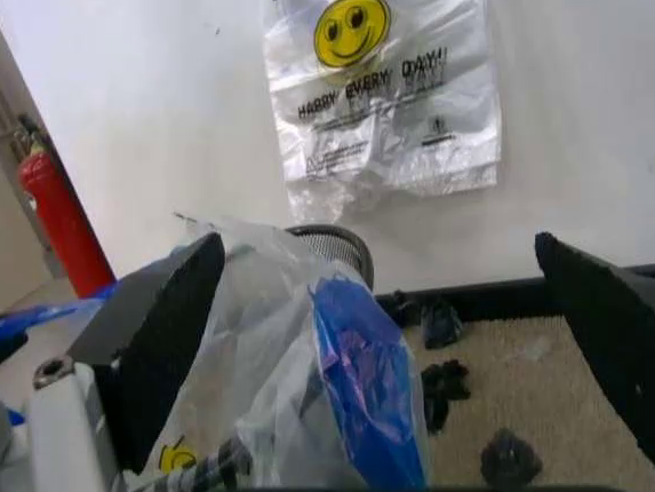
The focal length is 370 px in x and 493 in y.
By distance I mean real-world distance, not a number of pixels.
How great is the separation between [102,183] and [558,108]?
90.0cm

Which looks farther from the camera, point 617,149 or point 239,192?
point 239,192

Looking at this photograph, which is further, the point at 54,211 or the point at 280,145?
the point at 54,211

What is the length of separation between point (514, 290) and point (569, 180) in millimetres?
148

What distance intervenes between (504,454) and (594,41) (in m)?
0.377

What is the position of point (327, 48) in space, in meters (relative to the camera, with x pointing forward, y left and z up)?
(0.488, -0.001, 0.197)

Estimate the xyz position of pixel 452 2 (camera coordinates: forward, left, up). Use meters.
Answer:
(0.414, -0.144, 0.209)

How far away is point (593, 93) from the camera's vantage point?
0.429 meters

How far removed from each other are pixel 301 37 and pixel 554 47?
32.2 centimetres

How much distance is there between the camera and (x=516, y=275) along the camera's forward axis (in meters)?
0.556

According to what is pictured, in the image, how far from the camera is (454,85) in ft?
1.439

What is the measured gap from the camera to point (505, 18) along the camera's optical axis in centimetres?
43.6

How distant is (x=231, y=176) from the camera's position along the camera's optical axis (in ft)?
2.274

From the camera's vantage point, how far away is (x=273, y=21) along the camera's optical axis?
20.98 inches

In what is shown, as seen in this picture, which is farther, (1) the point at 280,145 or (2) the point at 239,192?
(2) the point at 239,192

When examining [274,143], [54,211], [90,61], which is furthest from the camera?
[54,211]

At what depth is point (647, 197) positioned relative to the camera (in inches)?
17.55

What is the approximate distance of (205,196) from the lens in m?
0.737

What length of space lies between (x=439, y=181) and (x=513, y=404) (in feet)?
0.783

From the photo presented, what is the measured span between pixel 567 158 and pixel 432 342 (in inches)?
11.00

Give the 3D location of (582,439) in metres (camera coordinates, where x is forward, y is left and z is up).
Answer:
(0.410, -0.291, -0.166)

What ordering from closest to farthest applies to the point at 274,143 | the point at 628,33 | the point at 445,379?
the point at 628,33 < the point at 445,379 < the point at 274,143

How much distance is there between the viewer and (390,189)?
1.648 feet
